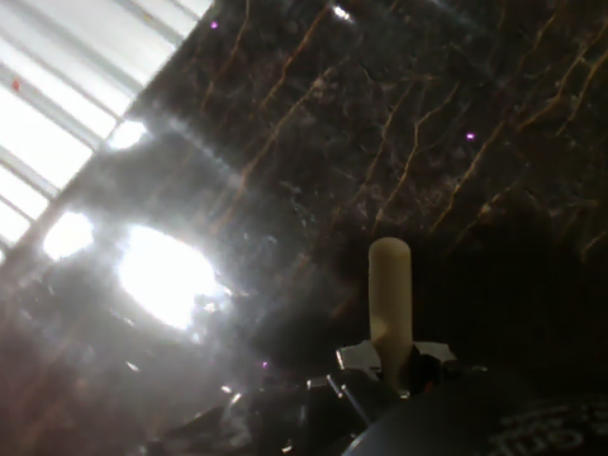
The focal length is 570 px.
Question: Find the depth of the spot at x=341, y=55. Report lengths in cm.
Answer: About 40.1cm

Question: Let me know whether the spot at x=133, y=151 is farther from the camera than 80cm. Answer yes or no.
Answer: No

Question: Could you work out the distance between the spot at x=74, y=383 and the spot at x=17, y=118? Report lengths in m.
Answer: About 0.171m

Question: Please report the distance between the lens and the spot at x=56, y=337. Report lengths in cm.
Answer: About 36.0cm

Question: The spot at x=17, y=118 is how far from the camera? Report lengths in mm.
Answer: About 361mm

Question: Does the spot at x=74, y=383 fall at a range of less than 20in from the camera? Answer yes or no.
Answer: Yes

